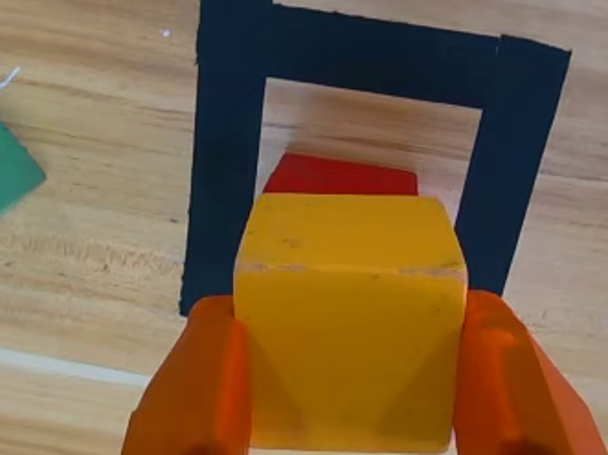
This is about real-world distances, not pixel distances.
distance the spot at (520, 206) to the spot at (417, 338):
10 cm
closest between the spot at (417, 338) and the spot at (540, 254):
The spot at (417, 338)
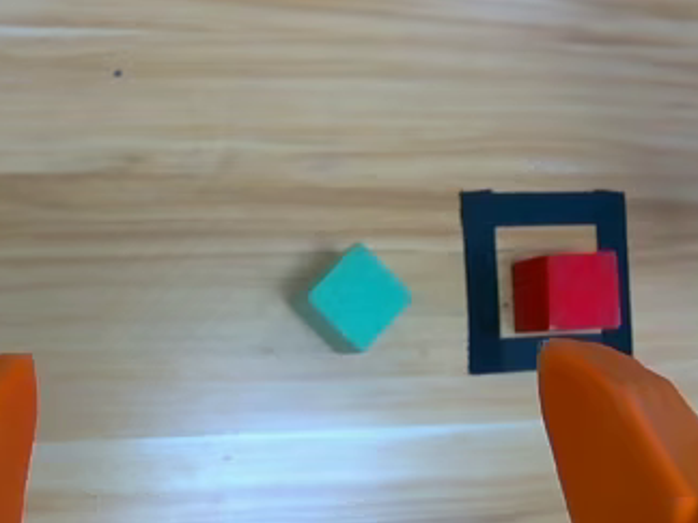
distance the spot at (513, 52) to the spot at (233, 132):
17 cm
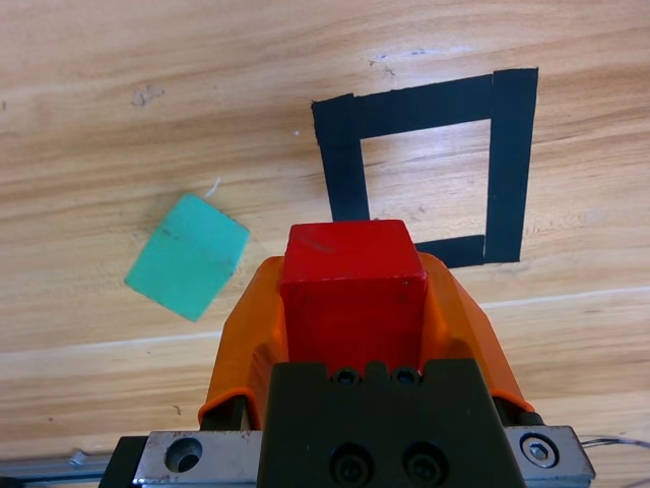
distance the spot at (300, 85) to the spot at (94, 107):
10 cm
